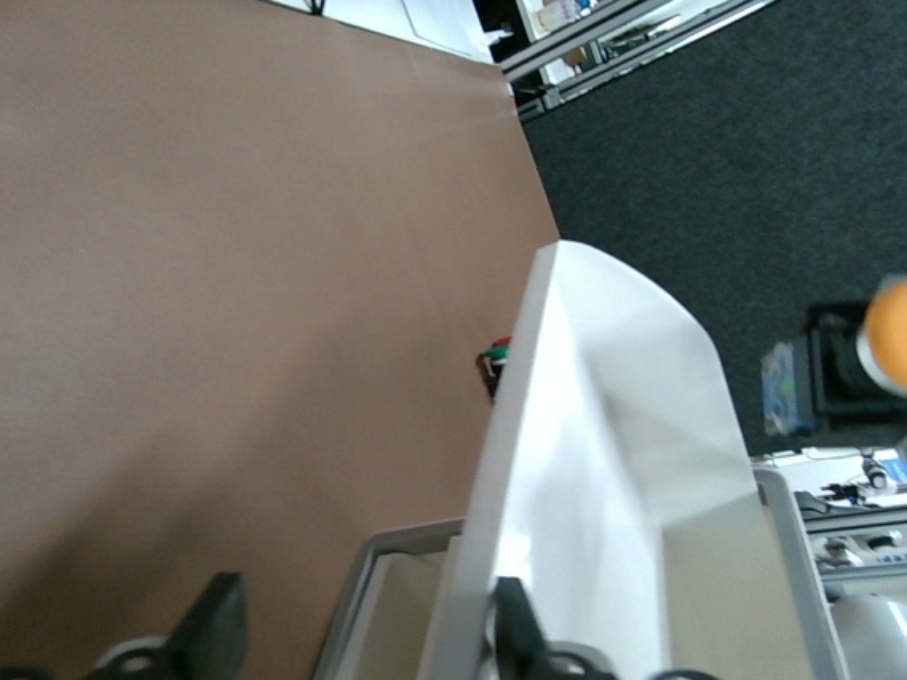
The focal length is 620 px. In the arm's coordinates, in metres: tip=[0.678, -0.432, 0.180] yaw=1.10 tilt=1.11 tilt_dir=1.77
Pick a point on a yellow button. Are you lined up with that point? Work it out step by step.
Yellow button: at (890, 315)
Going straight down, the gripper lands at: (6, 663)
Gap right in the image ~ 0.157 m
Gap up in the image ~ 0.128 m
Image right, in the arm's axes = (cos(yaw), sin(yaw)) = (cos(1.10), sin(1.10)) = (0.454, 0.891)
Image up, in the arm's axes = (-sin(yaw), cos(yaw)) = (-0.891, 0.454)
Move = gap right * image right + gap up * image up = 0.157 * (0.454, 0.891) + 0.128 * (-0.891, 0.454) = (-0.043, 0.198) m
Goal = tip + move = (0.678, -0.432) + (-0.043, 0.198) = (0.635, -0.234) m
Distance to move = sqrt((-0.043)**2 + 0.198**2) = 0.203 m
Lined up (within 0.02 m)? 0.203 >= 0.02, so no
